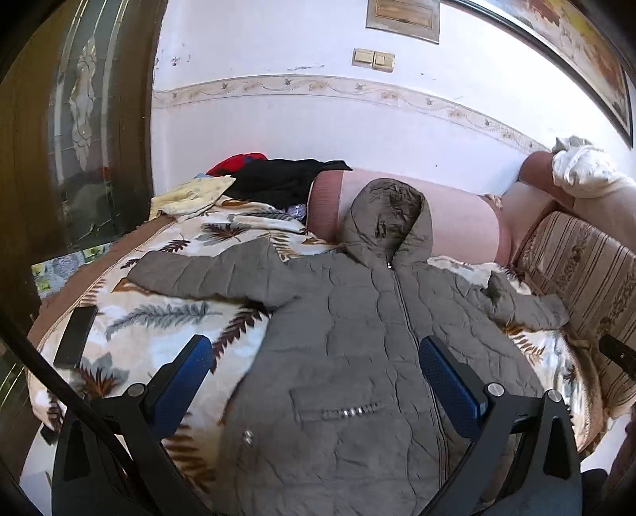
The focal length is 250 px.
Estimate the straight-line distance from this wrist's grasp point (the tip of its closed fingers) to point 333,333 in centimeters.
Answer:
27.3

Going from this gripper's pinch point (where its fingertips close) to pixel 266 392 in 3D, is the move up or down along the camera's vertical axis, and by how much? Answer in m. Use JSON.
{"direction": "down", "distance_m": 0.128}

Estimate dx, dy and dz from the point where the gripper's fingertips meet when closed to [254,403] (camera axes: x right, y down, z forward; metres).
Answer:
(-0.078, 0.137, 0.133)

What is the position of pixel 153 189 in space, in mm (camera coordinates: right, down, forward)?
(-845, -396, 1013)

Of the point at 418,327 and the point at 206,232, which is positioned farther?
the point at 206,232

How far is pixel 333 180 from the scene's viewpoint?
0.806m

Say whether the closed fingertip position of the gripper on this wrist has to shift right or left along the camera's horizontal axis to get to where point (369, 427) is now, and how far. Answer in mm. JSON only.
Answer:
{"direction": "right", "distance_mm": 65}

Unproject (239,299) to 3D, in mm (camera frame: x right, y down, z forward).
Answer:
(-147, 64, 446)

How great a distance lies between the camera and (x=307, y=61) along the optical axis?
746 millimetres

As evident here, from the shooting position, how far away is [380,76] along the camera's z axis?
2.456ft

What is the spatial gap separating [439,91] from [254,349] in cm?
112.5

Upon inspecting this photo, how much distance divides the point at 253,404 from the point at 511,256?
3.333 ft

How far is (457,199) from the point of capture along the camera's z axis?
788 millimetres

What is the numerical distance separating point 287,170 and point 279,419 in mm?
836

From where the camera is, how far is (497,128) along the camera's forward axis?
2.463ft

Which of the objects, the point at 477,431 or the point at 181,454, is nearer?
the point at 477,431

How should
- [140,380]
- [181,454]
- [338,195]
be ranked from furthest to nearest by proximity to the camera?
1. [338,195]
2. [140,380]
3. [181,454]

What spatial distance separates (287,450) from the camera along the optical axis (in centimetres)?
21.6

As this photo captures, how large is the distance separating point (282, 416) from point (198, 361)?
215 millimetres

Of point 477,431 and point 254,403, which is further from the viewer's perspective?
point 254,403

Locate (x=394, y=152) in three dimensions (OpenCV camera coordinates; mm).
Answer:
(325, -478, 908)

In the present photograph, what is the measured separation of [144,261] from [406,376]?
0.600m

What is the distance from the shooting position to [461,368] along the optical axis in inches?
3.00

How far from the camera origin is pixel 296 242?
28.41 inches

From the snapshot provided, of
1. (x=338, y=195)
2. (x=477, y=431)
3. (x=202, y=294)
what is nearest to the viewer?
(x=477, y=431)

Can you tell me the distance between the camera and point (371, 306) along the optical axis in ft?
1.532

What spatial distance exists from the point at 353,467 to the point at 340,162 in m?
0.961
